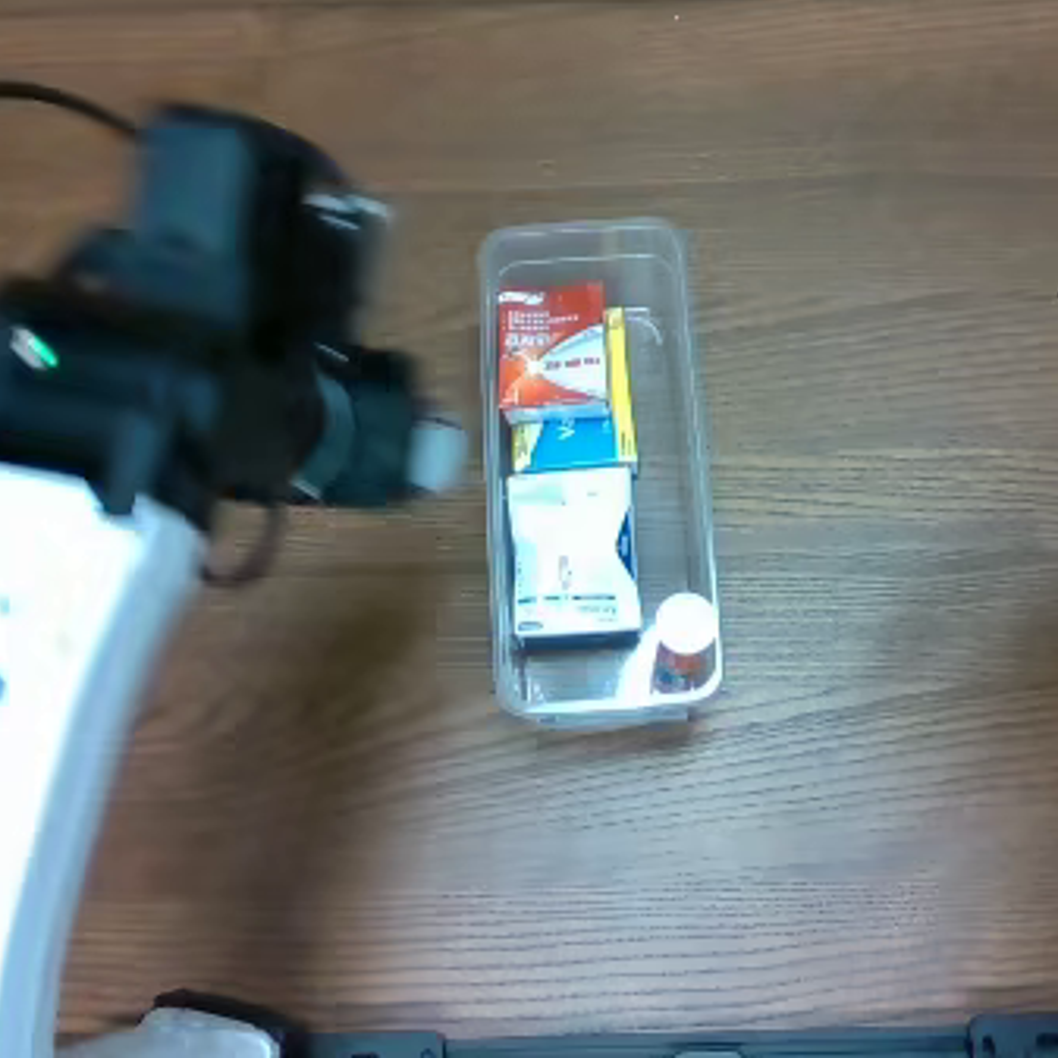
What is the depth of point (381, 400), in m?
0.590
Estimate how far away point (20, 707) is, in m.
0.398
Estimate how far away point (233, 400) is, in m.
0.444
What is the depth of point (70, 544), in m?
0.406
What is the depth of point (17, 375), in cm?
41.7
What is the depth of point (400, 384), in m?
0.589
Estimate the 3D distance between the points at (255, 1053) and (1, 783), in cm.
31.8
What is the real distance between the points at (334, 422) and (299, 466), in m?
0.025
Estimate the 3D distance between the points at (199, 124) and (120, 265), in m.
0.054
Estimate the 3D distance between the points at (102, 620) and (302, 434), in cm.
14.9
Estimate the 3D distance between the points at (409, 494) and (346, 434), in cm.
3.5
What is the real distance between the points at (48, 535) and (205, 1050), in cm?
30.8
